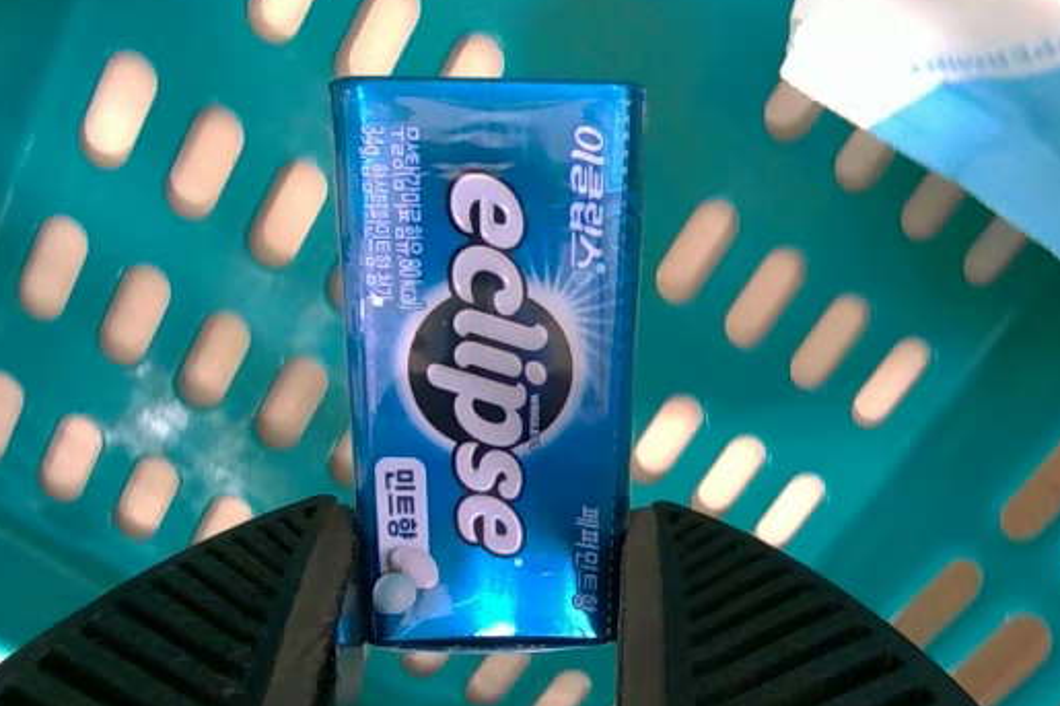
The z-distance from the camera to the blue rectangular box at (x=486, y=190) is 10 cm.
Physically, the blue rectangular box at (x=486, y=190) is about 8 cm in length.
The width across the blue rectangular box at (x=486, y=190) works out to 4 cm.
